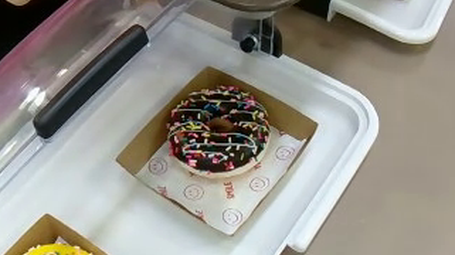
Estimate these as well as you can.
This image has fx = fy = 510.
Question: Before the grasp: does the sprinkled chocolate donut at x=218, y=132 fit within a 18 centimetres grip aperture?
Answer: Yes.

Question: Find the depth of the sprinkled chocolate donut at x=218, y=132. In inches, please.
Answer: Around 17.9 inches.

